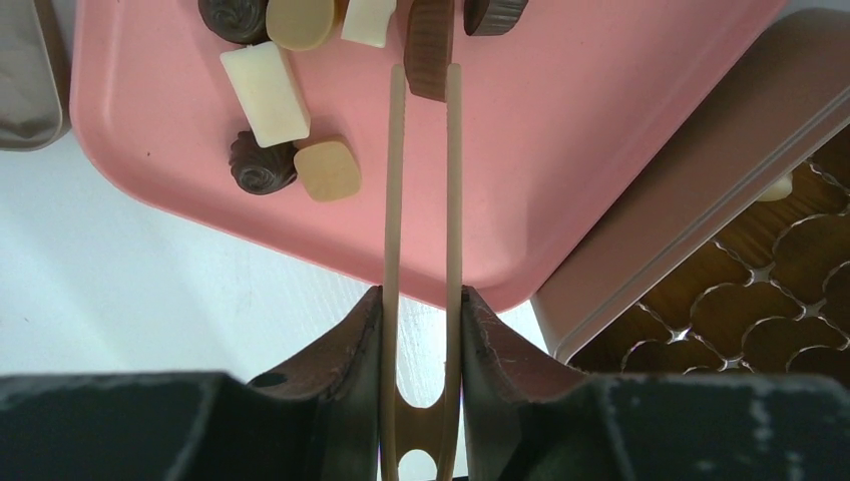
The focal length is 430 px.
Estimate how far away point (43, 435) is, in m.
0.03
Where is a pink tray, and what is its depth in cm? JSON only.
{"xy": [585, 85], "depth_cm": 18.0}
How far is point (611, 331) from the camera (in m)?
0.22
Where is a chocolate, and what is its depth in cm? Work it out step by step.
Pixel: (264, 172)
Endpoints: (230, 163), (293, 163)
Span in pixels = 293 - 230 = 63 px
Physical span ~ 2.5 cm
Depth = focal length * physical span / span in pixels = 430 * 2.5 / 63 = 17.1 cm
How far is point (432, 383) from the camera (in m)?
0.29
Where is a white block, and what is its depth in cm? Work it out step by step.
Pixel: (258, 69)
Endpoints: (241, 104), (295, 83)
Span in pixels = sqrt((295 - 241)**2 + (104 - 83)**2) = 58 px
Physical span ~ 2.2 cm
Depth = focal length * physical span / span in pixels = 430 * 2.2 / 58 = 16.3 cm
